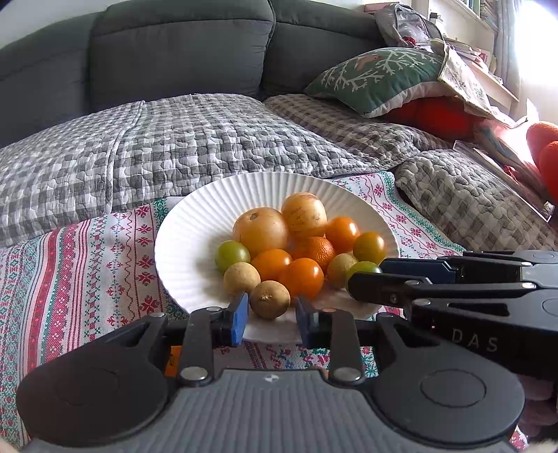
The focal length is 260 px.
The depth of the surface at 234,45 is 0.617 m.
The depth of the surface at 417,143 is 0.415 m.
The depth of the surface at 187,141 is 0.334 m.
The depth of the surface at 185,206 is 0.248 m.
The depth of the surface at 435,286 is 0.101 m.
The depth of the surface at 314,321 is 0.105 m.
